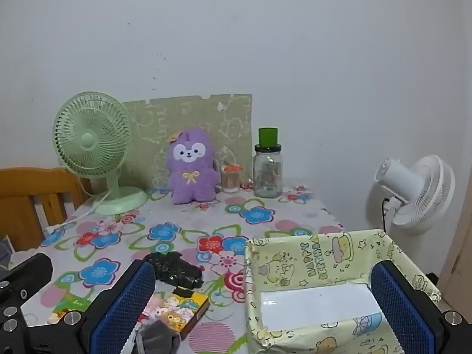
To start with the leftmost of the two items in the image, which should the arm pick up, the green desk fan or the purple plush toy? The green desk fan.
An arrow in the image starts at the green desk fan and ends at the purple plush toy. Ignoring vertical movement, which way does it point, left or right? Right.
